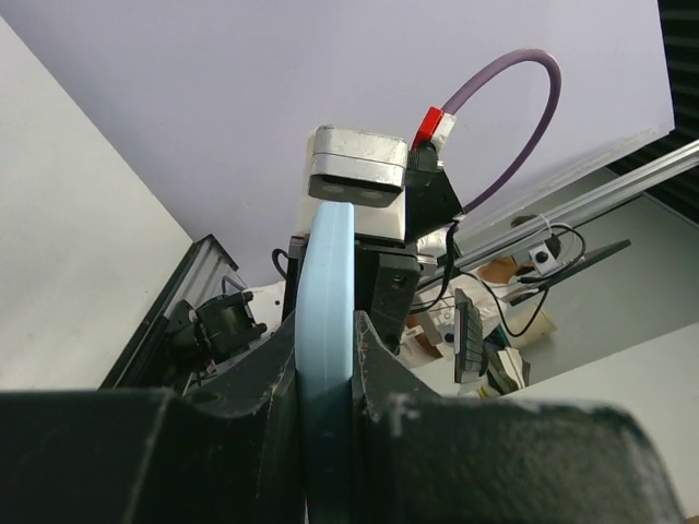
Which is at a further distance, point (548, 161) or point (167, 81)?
point (548, 161)

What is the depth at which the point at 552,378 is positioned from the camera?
2545 millimetres

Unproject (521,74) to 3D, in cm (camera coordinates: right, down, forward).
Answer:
(31.0, -34.2, 75.7)

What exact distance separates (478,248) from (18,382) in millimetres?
731

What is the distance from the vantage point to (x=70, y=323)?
0.493 metres

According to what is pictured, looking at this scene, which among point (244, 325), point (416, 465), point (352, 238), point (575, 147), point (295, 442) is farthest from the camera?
point (575, 147)

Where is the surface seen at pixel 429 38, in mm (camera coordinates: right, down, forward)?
(139, -384, 717)

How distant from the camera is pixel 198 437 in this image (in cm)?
4.4

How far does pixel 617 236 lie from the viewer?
3162 millimetres

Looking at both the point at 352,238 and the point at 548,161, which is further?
the point at 548,161

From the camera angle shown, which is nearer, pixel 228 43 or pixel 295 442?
pixel 295 442

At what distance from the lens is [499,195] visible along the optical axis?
2.873ft

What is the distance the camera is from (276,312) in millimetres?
564

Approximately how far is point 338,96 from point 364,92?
1.84 inches

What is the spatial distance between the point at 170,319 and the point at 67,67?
45.0cm

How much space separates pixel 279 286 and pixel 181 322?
0.181 m

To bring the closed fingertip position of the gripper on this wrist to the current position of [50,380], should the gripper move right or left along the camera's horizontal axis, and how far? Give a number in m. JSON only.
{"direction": "left", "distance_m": 0.304}

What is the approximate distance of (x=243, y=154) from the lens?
2.584 ft

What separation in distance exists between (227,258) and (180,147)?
238 millimetres

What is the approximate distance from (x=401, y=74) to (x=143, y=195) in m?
0.492

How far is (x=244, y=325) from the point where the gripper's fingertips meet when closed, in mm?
433

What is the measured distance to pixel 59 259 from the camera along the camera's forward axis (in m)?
0.521

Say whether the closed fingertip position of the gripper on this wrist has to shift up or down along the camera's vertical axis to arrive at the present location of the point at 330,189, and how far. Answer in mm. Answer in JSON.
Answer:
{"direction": "up", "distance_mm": 54}

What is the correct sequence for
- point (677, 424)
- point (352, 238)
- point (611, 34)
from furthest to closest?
point (677, 424) > point (611, 34) > point (352, 238)

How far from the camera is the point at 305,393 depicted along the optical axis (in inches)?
3.58

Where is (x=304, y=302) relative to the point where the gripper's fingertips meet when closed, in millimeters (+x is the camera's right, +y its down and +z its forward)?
(-4, -9, -56)

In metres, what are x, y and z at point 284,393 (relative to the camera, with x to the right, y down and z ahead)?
(-0.011, 0.023, 0.078)
